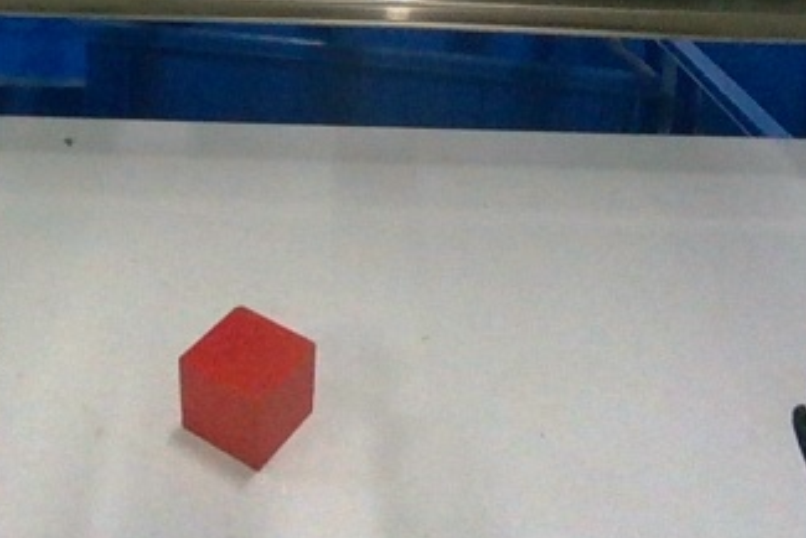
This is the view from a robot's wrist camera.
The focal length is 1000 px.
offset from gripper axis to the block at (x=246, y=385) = left: 3.2 cm; down: 17.2 cm
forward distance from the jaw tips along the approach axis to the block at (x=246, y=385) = 16.9 cm
